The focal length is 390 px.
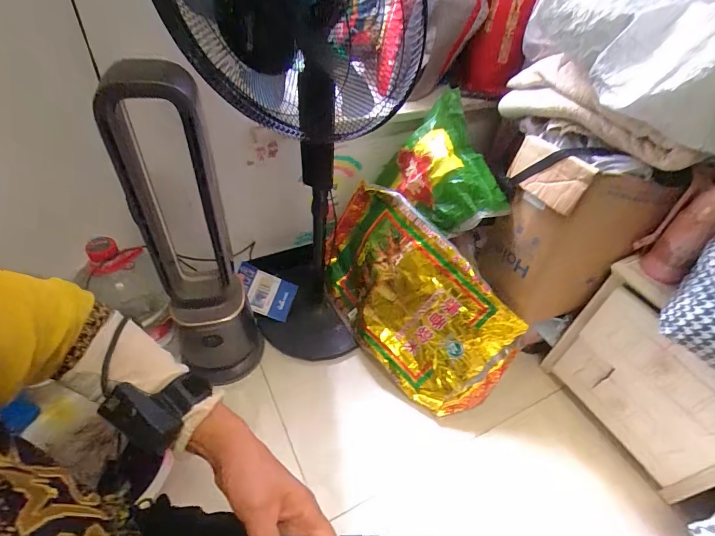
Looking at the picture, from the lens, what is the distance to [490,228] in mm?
1262

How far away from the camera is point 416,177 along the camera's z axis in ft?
3.814

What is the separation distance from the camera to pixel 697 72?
2.078 feet

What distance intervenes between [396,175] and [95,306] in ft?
3.452

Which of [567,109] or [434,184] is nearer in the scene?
[567,109]

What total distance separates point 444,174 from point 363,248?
1.165ft

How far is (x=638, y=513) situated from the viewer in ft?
3.324

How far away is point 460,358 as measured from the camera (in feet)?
3.621

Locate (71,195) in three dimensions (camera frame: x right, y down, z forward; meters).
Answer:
(-0.651, -0.166, 0.887)

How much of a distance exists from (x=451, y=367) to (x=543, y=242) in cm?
42.3

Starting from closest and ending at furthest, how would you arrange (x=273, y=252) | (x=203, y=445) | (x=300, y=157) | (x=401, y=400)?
(x=203, y=445)
(x=300, y=157)
(x=401, y=400)
(x=273, y=252)

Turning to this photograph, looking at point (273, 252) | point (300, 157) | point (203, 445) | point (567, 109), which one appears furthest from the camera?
point (273, 252)

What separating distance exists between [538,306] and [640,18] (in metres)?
0.685

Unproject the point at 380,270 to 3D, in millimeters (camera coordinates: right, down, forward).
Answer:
(71, 7, 1197)

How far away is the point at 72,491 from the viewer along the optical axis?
26.3cm

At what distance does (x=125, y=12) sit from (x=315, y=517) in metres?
0.833

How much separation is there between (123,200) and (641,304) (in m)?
1.214

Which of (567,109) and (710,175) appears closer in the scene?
(710,175)

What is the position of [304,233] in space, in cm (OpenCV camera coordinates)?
(-18.3, -12.1, 135.3)

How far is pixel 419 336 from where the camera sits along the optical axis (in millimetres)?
1146

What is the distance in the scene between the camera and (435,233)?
1123mm

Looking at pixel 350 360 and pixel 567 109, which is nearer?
pixel 567 109

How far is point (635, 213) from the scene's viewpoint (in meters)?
0.863
